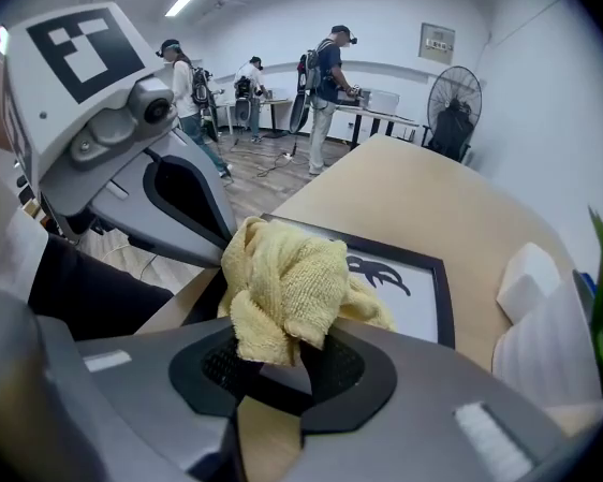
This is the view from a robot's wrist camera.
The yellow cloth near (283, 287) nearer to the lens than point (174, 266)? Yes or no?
yes
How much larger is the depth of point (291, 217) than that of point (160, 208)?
The depth of point (291, 217) exceeds that of point (160, 208) by 12.1 centimetres.
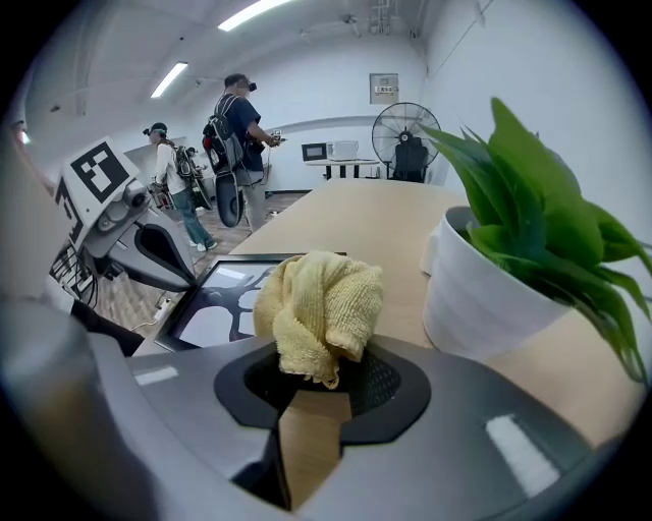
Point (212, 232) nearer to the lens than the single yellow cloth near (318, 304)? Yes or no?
no
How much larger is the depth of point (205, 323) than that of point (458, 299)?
The depth of point (205, 323) exceeds that of point (458, 299) by 5.3 centimetres.
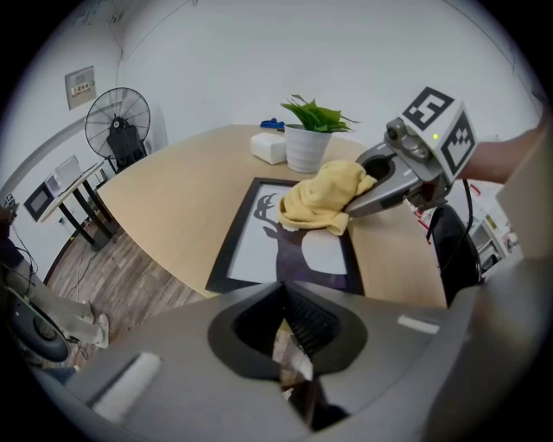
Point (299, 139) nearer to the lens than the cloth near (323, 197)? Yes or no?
no
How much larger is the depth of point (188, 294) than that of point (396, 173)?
The depth of point (188, 294) exceeds that of point (396, 173) by 57.7 centimetres.
